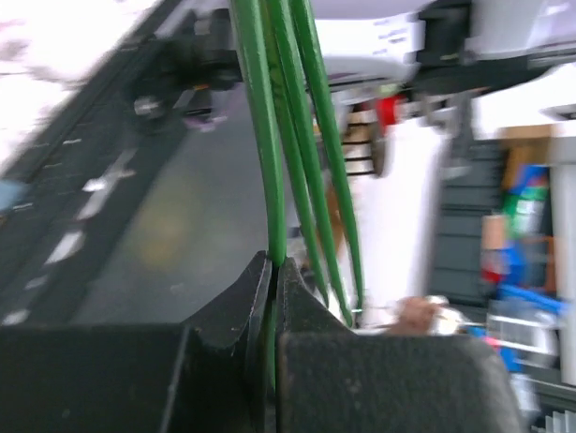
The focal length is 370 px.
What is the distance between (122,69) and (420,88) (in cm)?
37.3

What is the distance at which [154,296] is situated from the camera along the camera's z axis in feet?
1.72

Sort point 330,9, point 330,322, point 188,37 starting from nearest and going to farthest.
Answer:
1. point 330,322
2. point 188,37
3. point 330,9

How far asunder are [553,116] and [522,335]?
1316mm

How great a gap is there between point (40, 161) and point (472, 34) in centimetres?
48.3

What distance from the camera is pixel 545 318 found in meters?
1.93

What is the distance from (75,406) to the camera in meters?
0.03

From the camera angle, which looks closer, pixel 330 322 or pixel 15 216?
pixel 330 322

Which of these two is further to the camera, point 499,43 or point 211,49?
point 211,49

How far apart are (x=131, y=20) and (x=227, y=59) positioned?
0.471 feet

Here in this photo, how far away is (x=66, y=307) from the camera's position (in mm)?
412

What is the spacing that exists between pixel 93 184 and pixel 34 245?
94 millimetres

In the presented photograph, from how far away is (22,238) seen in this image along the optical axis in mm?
371

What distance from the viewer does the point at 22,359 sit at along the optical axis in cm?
3.2

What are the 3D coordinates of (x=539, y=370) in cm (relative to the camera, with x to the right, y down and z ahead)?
(129.9, 79.7, 186.8)

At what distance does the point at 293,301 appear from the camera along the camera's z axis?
0.305ft

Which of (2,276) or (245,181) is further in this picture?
(245,181)

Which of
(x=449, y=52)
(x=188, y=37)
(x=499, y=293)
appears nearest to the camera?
(x=449, y=52)

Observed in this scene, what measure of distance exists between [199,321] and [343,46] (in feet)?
1.42

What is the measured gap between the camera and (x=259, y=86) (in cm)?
10.5

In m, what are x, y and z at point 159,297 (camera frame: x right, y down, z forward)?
(-0.187, 0.118, 0.532)

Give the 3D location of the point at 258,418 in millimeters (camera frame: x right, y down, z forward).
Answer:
(-6, 43, 77)

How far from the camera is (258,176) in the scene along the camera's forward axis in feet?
2.46
